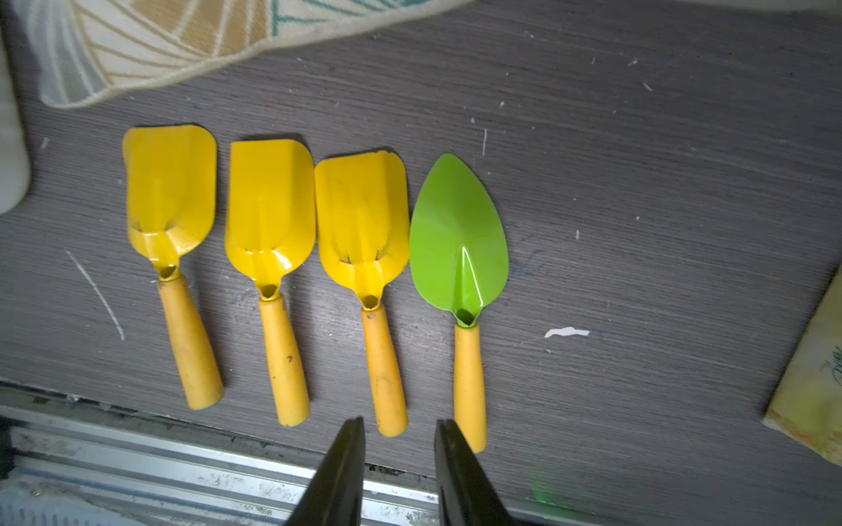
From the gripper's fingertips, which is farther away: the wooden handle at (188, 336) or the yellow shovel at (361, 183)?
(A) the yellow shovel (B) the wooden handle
B

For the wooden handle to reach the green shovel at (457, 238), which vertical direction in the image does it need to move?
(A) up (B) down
A

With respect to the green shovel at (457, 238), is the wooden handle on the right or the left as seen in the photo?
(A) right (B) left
B

